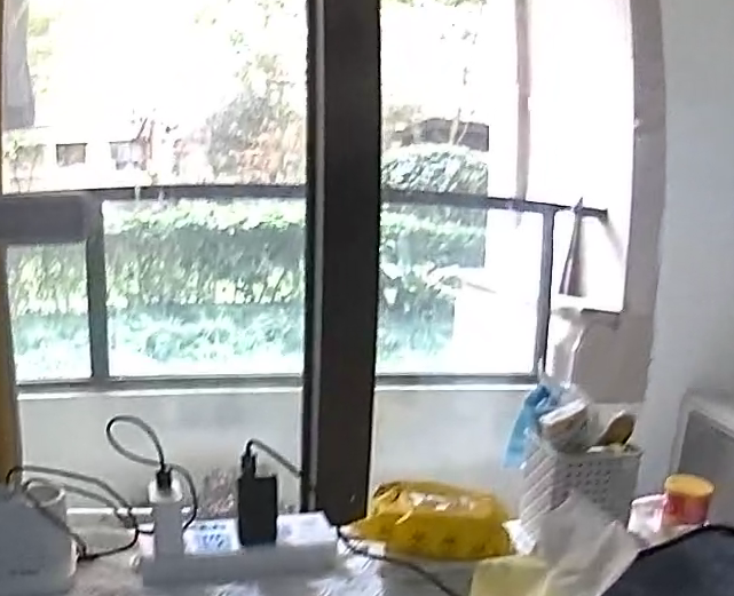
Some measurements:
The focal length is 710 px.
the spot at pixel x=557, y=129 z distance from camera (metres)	2.33
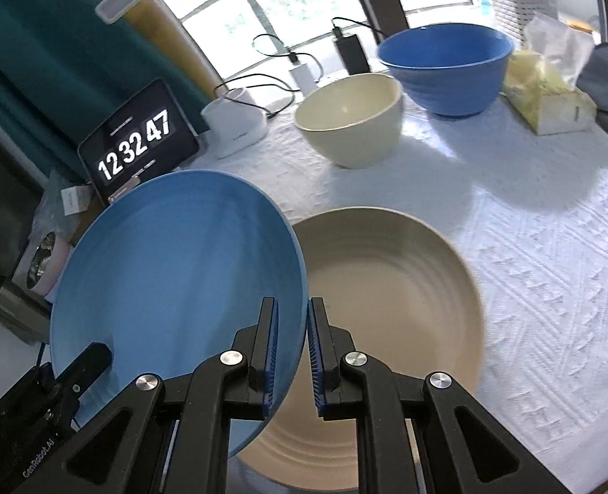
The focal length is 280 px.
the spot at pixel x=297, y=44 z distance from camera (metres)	1.54
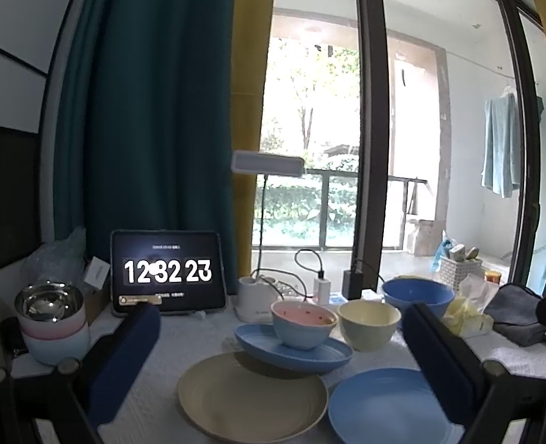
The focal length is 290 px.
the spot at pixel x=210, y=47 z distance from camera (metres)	0.55
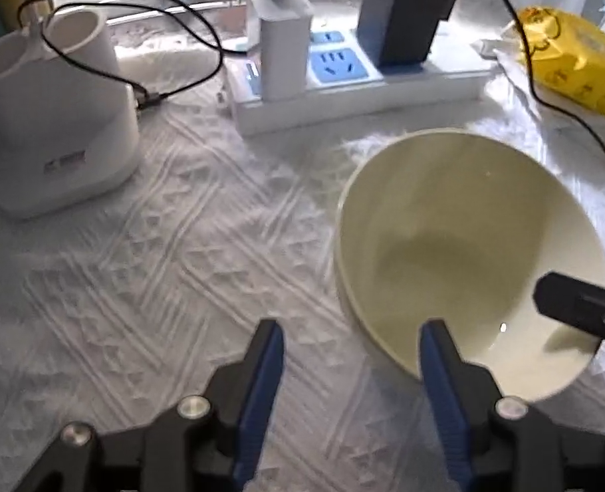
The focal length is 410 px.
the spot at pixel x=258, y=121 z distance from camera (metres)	0.23
